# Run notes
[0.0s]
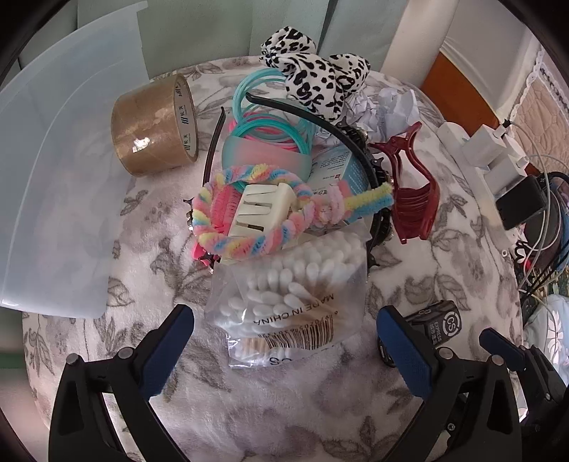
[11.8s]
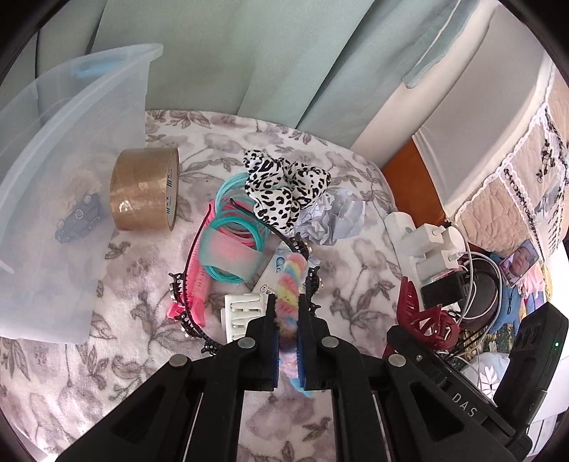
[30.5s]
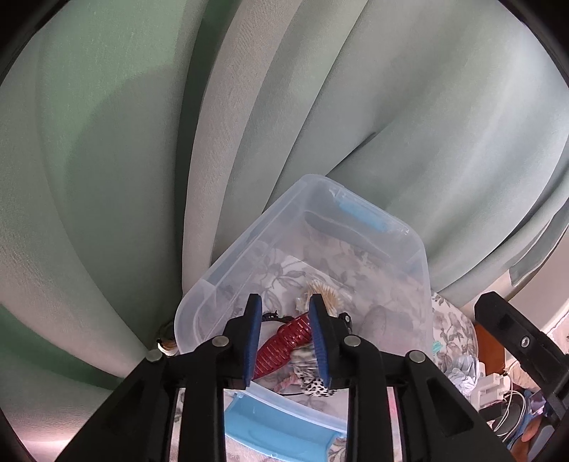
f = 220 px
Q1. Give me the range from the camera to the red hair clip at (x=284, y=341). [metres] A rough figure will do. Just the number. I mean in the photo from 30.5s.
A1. 0.25

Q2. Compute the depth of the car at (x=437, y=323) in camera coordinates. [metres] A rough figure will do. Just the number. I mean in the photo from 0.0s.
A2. 0.11

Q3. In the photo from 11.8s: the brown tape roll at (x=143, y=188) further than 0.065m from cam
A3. yes

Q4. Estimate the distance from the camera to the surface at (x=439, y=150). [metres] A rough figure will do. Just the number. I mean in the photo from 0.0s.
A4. 0.21

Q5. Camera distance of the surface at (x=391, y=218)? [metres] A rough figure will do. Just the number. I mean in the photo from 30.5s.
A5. 0.31

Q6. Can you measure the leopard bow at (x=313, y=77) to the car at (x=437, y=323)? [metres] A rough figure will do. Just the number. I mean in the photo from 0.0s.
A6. 0.17

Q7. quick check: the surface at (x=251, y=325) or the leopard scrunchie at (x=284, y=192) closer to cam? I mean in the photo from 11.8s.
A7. surface at (x=251, y=325)

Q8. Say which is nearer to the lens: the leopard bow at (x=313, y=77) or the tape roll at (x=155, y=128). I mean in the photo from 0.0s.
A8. leopard bow

